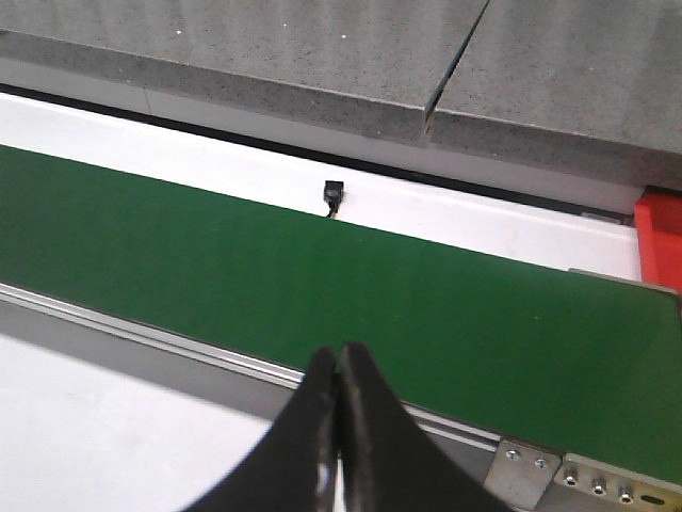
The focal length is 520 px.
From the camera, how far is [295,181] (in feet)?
1.947

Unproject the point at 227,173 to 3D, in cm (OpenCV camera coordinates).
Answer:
(-12.7, -8.1, 60.6)

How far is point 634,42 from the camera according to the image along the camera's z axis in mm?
661

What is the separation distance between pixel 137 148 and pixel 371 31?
32.9 centimetres

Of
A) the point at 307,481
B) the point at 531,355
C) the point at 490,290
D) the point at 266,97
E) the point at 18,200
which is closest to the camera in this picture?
the point at 307,481

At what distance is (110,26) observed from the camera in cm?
67.8

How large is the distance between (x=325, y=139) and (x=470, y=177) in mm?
170

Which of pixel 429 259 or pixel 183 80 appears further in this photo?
pixel 183 80

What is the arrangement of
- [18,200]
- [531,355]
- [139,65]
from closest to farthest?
[531,355] < [18,200] < [139,65]

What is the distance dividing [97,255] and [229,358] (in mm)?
145

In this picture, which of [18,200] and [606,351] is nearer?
[606,351]

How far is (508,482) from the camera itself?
317 millimetres

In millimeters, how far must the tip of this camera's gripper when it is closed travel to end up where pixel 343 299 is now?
255

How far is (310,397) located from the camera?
89 mm

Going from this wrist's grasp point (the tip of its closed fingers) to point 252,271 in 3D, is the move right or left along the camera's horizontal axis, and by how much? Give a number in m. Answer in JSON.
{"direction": "left", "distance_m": 0.067}

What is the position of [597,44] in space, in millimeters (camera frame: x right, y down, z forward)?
(321, -247, 656)

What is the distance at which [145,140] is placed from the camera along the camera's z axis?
65.8 centimetres

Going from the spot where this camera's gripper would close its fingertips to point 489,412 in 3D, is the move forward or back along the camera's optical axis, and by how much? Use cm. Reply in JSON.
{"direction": "forward", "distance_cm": 19.0}

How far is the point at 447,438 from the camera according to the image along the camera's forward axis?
314 mm

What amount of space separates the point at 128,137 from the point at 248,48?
0.616 feet

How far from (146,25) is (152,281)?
1.459 feet

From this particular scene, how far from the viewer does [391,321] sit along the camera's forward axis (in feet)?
1.171

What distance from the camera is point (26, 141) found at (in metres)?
0.654

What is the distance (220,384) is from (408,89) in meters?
0.359

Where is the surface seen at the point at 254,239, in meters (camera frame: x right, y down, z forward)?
(-0.067, -0.003, 0.417)

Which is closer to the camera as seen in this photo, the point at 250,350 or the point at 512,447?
the point at 512,447

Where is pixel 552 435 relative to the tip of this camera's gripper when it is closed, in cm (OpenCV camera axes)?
(11.7, 7.6, 18.0)
